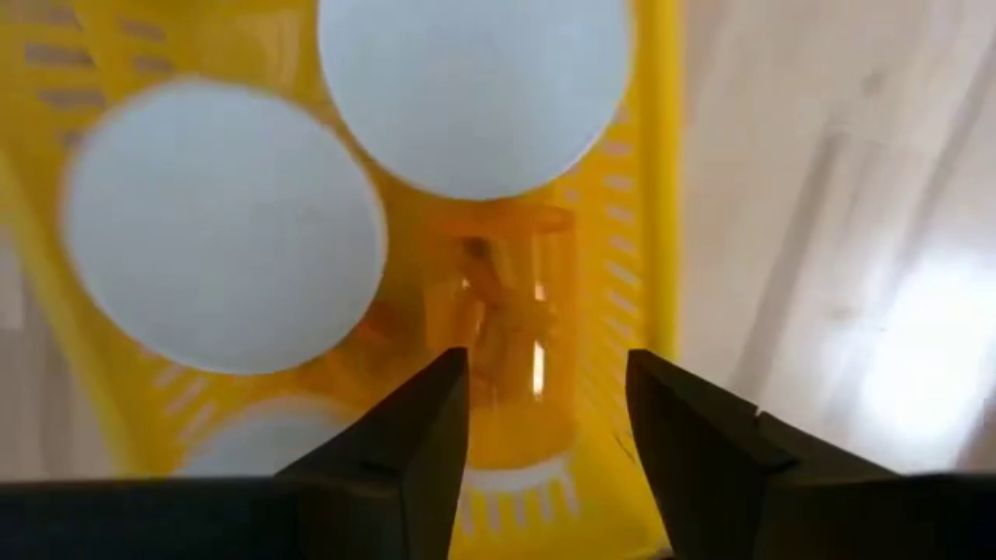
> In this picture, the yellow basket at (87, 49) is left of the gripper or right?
left
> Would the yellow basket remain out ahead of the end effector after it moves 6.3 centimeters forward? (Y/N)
N
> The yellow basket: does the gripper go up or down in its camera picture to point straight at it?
up
